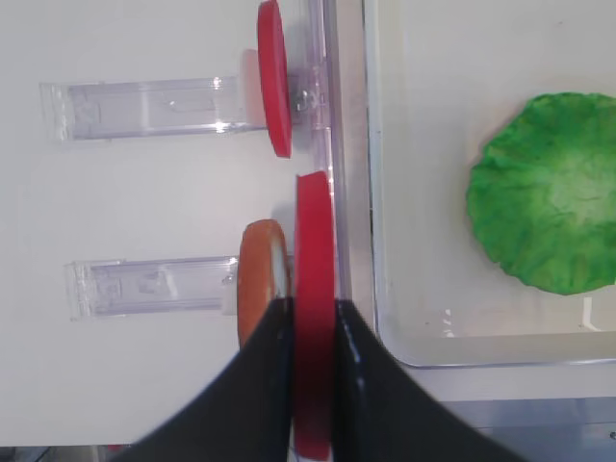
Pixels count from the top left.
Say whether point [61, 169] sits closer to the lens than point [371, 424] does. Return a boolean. False
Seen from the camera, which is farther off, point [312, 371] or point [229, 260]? point [229, 260]
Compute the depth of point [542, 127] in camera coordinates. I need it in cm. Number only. 27.4
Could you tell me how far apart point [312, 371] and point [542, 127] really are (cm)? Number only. 23.6
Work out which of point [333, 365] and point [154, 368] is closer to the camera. point [333, 365]
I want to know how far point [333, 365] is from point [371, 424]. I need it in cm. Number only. 3.1
